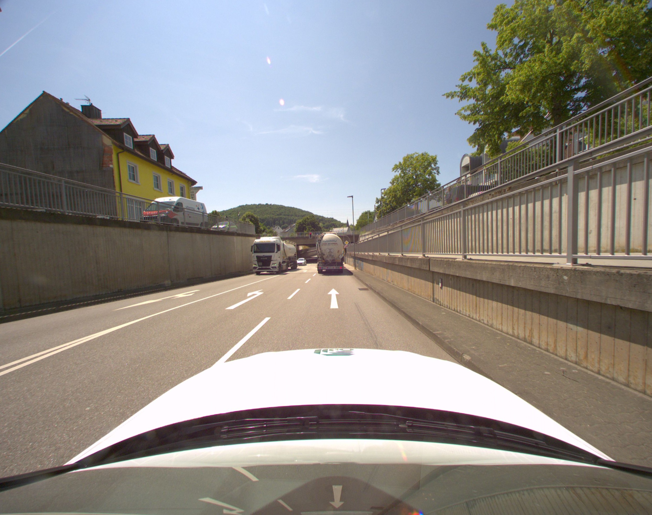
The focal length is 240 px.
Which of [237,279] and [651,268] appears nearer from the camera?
[651,268]

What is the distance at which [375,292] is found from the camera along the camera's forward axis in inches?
400

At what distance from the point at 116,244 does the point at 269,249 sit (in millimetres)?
15913

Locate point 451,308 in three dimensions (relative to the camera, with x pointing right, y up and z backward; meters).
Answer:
(2.95, -1.26, -5.97)

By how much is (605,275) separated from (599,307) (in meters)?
0.40

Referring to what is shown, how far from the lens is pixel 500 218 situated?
13.9 feet

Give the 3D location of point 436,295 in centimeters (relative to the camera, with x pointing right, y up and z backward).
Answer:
(297, -109, -683)

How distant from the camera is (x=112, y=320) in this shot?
21.0ft

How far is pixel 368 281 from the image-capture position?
13873 millimetres

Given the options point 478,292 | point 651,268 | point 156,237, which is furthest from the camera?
point 156,237

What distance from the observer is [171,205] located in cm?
1501

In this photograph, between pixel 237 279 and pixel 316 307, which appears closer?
pixel 316 307

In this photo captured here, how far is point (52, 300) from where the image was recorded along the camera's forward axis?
8454 mm

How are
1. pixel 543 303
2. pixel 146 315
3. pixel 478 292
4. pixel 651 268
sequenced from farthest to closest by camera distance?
pixel 146 315 → pixel 478 292 → pixel 543 303 → pixel 651 268

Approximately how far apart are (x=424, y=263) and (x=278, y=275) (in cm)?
1736

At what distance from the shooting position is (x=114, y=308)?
7.89 metres

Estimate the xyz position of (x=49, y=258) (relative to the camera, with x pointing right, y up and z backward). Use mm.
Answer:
(-9673, -89, -8404)

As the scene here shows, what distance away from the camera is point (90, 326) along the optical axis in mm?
5759

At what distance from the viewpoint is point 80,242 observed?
371 inches

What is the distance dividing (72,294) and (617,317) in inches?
559

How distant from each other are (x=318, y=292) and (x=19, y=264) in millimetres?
9845

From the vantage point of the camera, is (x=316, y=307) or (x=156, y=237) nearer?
(x=316, y=307)

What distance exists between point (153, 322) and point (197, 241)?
513 inches
